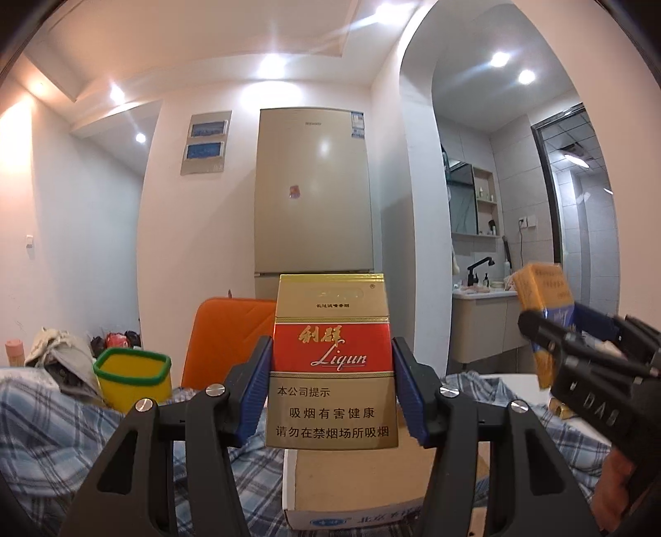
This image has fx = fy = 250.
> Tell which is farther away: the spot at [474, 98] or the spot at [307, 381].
Farther: the spot at [474, 98]
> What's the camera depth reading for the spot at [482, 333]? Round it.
Roughly 132 centimeters from the viewpoint.
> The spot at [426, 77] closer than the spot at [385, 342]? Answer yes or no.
No
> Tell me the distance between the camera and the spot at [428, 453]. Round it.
Approximately 25 centimeters.
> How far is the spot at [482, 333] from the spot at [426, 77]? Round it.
Roughly 166 centimeters in a straight line.
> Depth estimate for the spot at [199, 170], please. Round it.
Roughly 144 centimeters.
